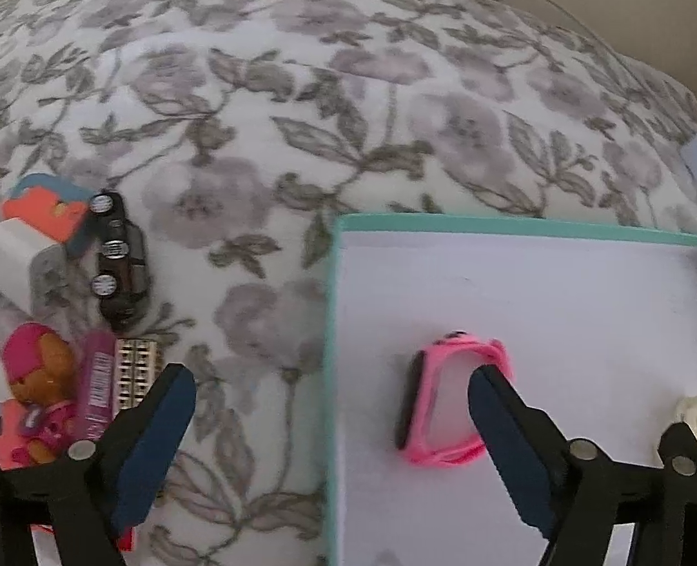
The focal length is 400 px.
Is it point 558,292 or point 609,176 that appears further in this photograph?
point 609,176

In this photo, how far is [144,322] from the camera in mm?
181

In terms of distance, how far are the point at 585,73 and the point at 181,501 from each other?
43.8cm

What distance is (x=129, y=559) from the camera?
0.139 m

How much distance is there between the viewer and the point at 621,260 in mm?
212

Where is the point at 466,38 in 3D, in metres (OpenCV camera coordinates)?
(0.101, -0.201, 0.274)

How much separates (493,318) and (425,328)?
0.123ft

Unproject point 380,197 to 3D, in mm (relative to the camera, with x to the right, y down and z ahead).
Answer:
(18, -47, 213)

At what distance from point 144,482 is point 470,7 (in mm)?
407

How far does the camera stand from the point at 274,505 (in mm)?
160

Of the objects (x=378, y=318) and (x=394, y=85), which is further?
(x=394, y=85)

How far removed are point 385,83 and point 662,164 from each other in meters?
0.256

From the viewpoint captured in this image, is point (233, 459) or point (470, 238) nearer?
point (233, 459)

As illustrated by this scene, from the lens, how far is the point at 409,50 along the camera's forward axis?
0.259 meters

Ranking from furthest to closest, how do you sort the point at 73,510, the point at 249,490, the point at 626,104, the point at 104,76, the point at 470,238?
1. the point at 626,104
2. the point at 104,76
3. the point at 470,238
4. the point at 249,490
5. the point at 73,510

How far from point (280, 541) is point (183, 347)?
0.344 ft

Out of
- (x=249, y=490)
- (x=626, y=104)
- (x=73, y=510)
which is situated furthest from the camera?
(x=626, y=104)

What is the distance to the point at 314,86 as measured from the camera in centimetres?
23.3

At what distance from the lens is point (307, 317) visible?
7.49 inches

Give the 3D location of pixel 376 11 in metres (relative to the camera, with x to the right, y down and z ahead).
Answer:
(0.026, -0.226, 0.276)

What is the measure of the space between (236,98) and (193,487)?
22.7cm

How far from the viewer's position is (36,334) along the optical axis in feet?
0.466

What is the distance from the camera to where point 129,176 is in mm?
207
